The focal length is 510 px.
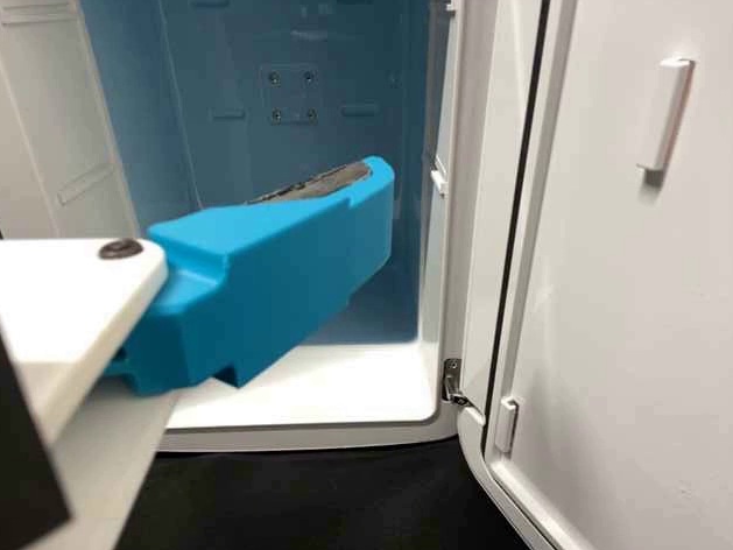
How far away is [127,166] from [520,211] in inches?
10.19

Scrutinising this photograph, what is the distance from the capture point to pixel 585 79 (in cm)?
19.3

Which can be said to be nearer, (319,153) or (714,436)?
(714,436)

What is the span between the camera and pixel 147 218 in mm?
374

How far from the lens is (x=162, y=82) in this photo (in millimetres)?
411

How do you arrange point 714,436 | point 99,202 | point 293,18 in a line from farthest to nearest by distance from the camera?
1. point 293,18
2. point 99,202
3. point 714,436

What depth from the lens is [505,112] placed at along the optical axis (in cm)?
22.8

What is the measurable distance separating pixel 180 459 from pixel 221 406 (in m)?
0.046

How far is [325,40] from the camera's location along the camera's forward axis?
0.415 metres

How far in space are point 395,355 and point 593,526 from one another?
184mm

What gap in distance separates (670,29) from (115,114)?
30.8 centimetres

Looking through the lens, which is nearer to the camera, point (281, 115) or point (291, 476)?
point (291, 476)

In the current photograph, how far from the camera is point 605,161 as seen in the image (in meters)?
0.193

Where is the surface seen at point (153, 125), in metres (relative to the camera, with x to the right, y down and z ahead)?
(-0.165, -0.116, 0.394)

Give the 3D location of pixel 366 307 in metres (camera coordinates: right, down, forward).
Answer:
(0.000, 0.029, 0.455)

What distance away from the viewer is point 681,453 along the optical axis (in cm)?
19.3

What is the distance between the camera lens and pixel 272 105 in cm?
43.8

